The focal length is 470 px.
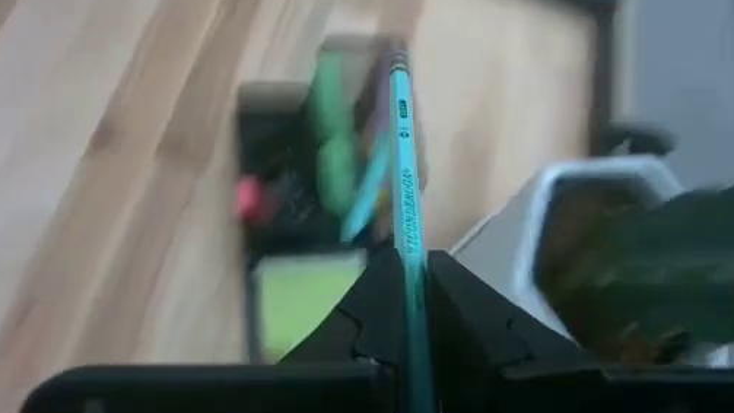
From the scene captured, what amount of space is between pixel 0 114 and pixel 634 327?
415 mm

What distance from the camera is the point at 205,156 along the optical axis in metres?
0.36

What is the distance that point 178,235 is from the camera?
33.6 centimetres

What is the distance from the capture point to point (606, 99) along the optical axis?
0.46 metres

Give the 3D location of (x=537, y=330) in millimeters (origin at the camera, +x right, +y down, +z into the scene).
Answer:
(25, 18, 69)

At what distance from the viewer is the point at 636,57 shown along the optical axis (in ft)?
2.27

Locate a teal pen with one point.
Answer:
(404, 171)

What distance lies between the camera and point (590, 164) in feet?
0.91

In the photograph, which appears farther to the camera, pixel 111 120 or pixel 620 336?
pixel 111 120

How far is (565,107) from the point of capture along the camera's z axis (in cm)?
46.7

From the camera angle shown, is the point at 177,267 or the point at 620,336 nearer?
the point at 620,336

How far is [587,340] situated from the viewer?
0.842 ft

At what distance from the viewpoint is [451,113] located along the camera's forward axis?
0.43m

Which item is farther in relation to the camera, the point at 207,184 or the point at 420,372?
the point at 207,184

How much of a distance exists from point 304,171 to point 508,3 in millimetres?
300

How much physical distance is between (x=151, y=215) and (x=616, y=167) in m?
0.31

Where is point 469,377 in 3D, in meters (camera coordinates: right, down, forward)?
(0.015, 0.025, 0.070)

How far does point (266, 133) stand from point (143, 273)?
0.438 ft
